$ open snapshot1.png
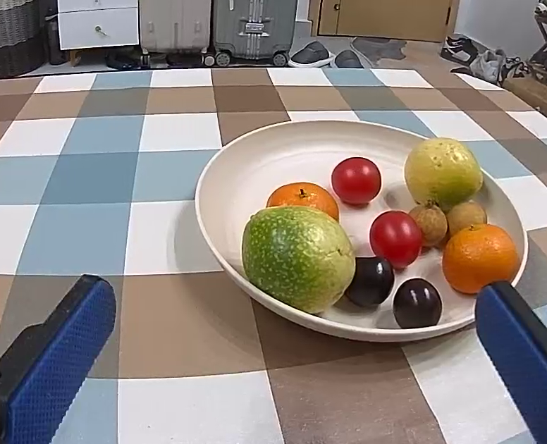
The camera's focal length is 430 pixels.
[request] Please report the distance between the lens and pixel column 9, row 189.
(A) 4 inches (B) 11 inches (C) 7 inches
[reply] B
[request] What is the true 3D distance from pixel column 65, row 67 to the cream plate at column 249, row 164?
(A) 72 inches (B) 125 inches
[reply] A
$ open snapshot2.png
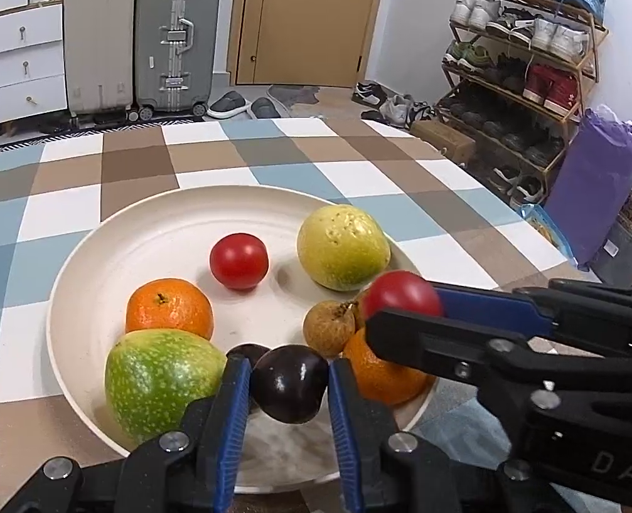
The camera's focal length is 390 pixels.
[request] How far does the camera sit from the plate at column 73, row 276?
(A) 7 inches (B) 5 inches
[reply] A
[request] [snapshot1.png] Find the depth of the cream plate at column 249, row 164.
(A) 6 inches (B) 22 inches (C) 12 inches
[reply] C
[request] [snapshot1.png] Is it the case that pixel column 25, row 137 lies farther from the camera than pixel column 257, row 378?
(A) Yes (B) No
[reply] A
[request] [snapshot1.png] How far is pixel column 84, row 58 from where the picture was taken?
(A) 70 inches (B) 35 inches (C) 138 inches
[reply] A
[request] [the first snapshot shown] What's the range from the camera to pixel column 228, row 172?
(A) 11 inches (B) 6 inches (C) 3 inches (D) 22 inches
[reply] A
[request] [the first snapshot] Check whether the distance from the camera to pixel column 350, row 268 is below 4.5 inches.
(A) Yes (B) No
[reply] B
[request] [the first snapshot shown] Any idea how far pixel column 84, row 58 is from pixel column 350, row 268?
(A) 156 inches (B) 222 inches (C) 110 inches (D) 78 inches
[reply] D
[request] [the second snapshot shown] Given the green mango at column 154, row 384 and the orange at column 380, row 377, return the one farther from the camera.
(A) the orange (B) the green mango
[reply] A
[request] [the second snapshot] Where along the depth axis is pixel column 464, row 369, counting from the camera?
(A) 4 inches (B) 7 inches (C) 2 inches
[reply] A
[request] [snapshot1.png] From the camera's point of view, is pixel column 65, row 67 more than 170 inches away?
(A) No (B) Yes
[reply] A
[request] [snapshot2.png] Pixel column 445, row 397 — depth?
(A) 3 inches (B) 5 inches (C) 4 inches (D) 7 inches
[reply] D
